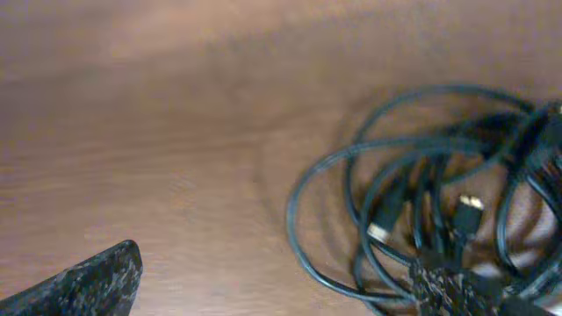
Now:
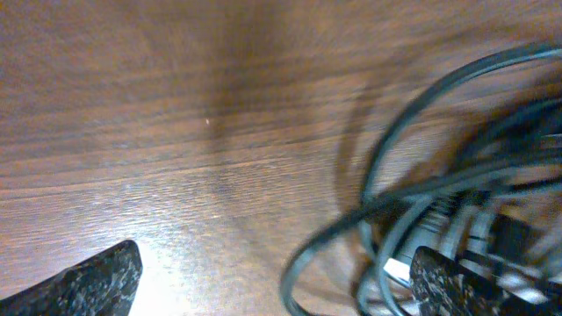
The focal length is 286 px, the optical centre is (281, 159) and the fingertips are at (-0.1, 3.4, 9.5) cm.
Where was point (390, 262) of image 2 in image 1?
[370, 227]
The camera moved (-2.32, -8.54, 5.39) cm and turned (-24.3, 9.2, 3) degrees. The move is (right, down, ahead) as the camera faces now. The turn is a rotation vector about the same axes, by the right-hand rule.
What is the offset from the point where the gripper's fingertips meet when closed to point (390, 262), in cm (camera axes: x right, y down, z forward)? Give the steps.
In image 1: (370, 227)
Lens distortion: small
With the camera's turn undone = (370, 227) rotated by (24.3, -9.2, -3) degrees = (321, 100)
Disparity in y = 100 - 262 = -162 px
Pixels from centre = 100 - 159 = -59 px
Depth = (focal length · move down - pixels from centre · move ahead) / disparity = (286 · (-8.54) - (-59) · 5.39) / (-162) = (-2442.44 - (-318.01)) / (-162) = -2124.43 / (-162) = 13.1 cm
Right of the camera = (x - centre x) · depth / focal length = (390 - 281) · 13.1 / 286 = 5.0 cm
Down from the camera = (y - centre y) · depth / focal length = (262 - 159) · 13.1 / 286 = 4.7 cm
Offset = (right, down, depth) - fingertips = (5.0, 4.7, 13.1) - (-0.1, 3.4, 9.5) = (5.1, 1.3, 3.6) cm
Is that point where the fingertips would close? no
